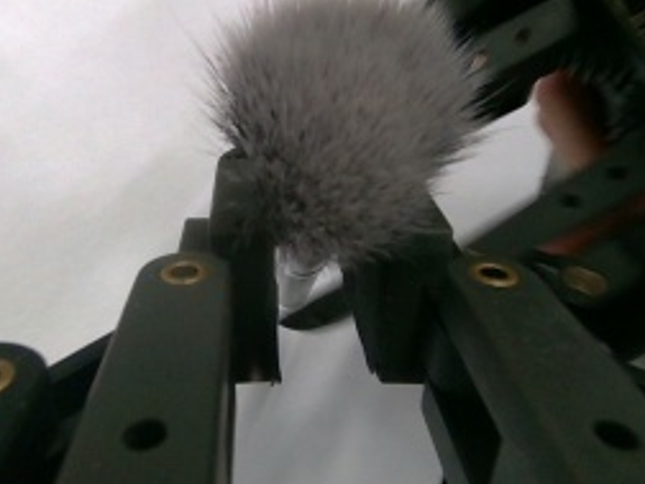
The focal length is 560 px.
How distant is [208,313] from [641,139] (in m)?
0.101

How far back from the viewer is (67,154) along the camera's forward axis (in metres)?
0.212

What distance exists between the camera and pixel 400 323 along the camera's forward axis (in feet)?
0.305

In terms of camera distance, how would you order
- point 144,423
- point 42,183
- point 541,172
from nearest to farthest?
point 144,423 < point 42,183 < point 541,172

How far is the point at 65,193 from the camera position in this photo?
0.204 m

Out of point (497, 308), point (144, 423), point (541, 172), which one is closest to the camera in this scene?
point (144, 423)

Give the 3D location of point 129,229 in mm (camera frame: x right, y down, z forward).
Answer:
(-75, -5, 209)

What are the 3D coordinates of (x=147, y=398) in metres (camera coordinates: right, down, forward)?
(-0.019, 0.017, 0.058)

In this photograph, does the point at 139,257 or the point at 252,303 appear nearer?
the point at 252,303

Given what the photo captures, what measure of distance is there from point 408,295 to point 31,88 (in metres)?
0.200

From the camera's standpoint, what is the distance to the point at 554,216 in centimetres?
12.5

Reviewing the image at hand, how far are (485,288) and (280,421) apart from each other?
0.138m

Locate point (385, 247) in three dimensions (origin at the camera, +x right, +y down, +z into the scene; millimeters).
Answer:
(10, 1, 88)

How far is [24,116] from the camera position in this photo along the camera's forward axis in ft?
0.696

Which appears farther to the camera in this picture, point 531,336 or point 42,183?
point 42,183

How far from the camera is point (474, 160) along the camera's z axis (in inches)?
12.76

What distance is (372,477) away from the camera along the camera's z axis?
0.671ft

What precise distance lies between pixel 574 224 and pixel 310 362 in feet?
0.396

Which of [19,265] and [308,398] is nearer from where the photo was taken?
[19,265]

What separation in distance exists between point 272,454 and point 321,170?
0.137m

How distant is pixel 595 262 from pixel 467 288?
57 millimetres

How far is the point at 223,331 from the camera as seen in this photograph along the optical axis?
0.069 meters

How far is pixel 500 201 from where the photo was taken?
1.032ft
